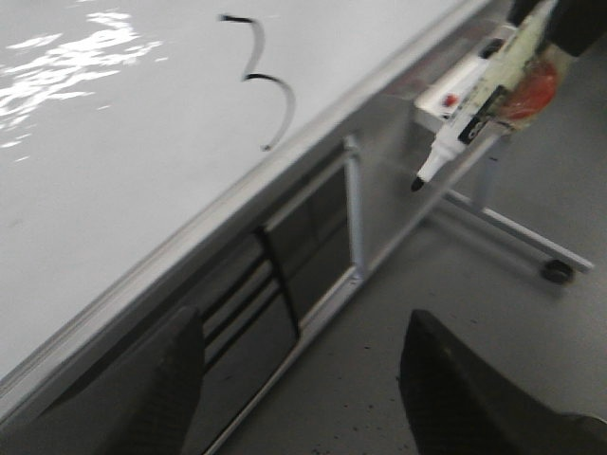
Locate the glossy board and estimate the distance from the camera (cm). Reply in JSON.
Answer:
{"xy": [114, 171], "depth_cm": 29.8}

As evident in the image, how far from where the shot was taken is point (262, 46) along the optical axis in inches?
13.58

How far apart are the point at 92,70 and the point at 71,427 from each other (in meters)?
0.266

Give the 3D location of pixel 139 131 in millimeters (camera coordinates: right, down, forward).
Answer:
(-106, -50, 304)

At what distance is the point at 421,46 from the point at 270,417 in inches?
33.55

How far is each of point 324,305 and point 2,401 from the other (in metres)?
0.469

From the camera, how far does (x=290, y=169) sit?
1.232 ft

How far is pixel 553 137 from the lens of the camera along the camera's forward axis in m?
1.376

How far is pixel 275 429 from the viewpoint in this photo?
3.268ft

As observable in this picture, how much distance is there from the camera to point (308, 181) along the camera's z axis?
48.2 cm

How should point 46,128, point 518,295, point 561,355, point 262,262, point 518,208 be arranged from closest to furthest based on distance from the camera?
point 46,128 < point 262,262 < point 561,355 < point 518,295 < point 518,208

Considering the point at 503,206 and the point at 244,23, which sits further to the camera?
the point at 503,206

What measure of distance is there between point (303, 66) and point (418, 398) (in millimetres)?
307

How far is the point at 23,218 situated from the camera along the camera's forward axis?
273 millimetres

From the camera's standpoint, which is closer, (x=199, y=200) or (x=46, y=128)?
(x=46, y=128)

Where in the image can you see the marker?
[479,100]

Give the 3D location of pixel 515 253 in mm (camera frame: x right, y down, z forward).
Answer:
(527, 112, 1174)

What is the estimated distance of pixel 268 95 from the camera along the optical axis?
1.161 ft

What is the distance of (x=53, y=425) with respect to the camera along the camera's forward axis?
65 mm

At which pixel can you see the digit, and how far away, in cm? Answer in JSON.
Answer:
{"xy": [290, 102], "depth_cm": 36.5}
